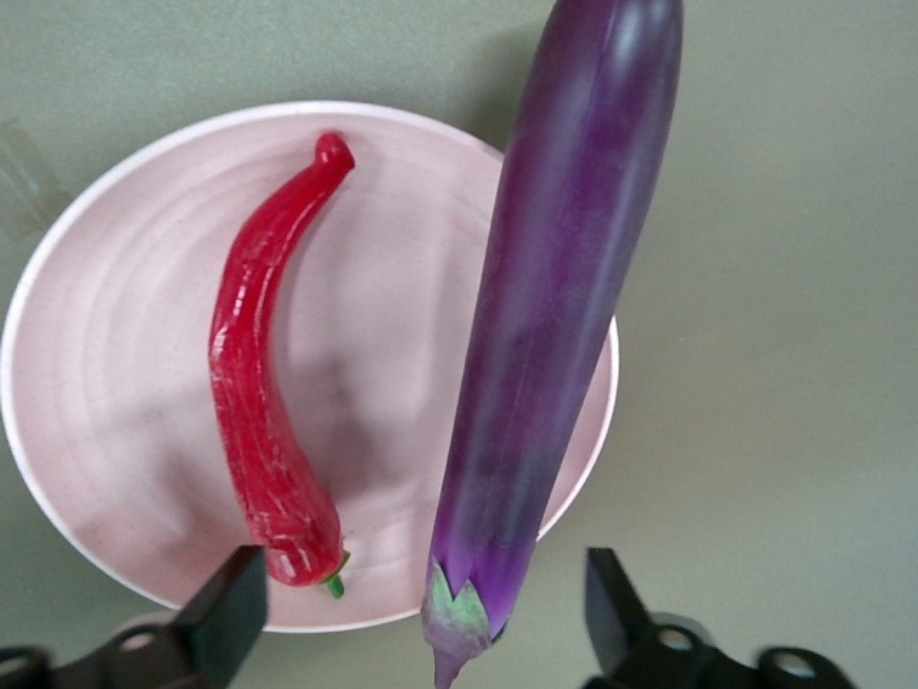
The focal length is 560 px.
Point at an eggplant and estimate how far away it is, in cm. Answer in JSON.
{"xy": [594, 115], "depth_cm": 11.4}
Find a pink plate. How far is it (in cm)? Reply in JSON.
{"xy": [109, 422], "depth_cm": 18.3}
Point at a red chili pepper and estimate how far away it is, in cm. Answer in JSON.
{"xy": [291, 516], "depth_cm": 19.2}
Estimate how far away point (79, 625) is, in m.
0.224
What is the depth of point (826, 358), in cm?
27.1
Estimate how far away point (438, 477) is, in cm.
23.4
